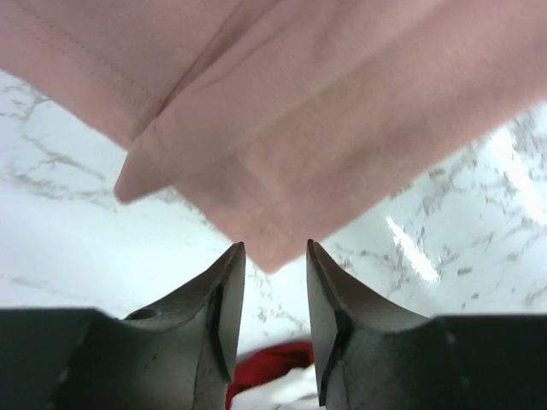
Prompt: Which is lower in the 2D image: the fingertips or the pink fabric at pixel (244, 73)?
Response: the fingertips

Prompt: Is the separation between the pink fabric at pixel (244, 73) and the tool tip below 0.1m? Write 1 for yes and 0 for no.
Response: 1

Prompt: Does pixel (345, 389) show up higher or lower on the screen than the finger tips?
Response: lower

